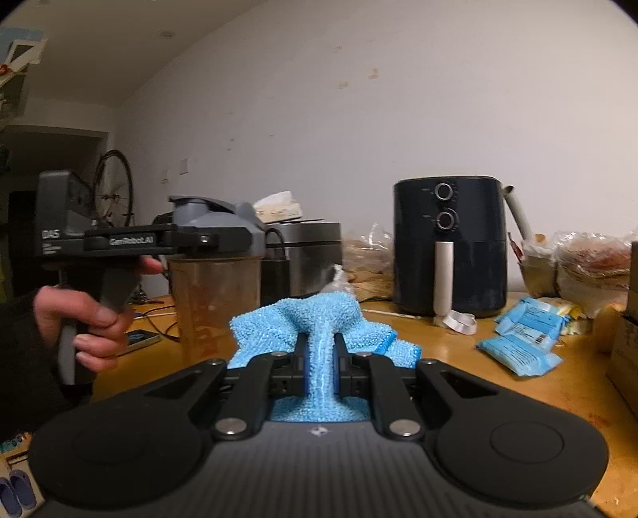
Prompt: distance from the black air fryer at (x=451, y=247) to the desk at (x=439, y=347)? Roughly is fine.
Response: 19 centimetres

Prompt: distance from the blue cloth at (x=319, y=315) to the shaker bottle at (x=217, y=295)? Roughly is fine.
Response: 13 centimetres

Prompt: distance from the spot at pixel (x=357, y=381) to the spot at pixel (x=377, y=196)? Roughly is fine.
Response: 106 centimetres

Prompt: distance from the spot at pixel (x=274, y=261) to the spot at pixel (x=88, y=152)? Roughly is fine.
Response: 330 centimetres

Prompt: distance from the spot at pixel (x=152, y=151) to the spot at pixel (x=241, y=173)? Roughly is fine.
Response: 100 centimetres

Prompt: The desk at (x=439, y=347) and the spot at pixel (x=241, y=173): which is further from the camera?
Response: The spot at pixel (x=241, y=173)

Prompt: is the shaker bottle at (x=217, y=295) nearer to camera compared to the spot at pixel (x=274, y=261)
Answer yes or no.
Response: Yes

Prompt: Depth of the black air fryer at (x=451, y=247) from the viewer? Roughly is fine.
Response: 50 centimetres

